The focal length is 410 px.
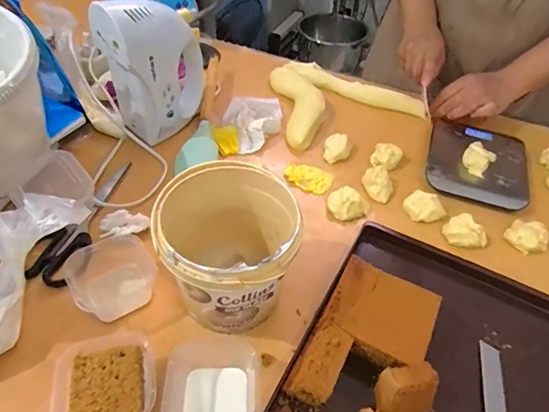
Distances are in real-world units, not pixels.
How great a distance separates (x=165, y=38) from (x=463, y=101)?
453mm

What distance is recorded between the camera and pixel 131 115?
59.8cm

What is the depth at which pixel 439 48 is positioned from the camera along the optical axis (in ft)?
2.265

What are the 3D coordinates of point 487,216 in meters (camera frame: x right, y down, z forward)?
(0.287, 0.014, 0.551)

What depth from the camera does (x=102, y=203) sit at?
0.515 meters

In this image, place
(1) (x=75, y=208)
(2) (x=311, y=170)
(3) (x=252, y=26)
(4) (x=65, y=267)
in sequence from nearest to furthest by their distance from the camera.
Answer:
(1) (x=75, y=208) < (4) (x=65, y=267) < (2) (x=311, y=170) < (3) (x=252, y=26)

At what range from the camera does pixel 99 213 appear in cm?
51.4

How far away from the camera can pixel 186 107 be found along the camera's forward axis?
2.047 ft

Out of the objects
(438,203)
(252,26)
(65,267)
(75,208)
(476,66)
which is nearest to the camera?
(75,208)

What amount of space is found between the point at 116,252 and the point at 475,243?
0.430 m

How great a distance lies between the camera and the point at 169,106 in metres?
0.584

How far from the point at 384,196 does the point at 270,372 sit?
281mm

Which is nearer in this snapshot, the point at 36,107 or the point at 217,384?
the point at 217,384

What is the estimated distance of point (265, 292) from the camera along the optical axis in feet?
1.220

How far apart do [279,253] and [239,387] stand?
13.8 centimetres

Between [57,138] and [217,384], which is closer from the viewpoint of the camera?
[217,384]

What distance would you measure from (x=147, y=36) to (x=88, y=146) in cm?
19.5

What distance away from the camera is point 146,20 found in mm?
503

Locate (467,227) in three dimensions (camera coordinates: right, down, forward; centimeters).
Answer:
(24.2, 2.7, 51.4)

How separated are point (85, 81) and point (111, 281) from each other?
0.366m

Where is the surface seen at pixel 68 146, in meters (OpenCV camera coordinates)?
(-0.301, -0.088, 0.600)

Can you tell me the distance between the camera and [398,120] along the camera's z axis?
2.334 ft

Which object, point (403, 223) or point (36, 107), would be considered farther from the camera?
point (403, 223)
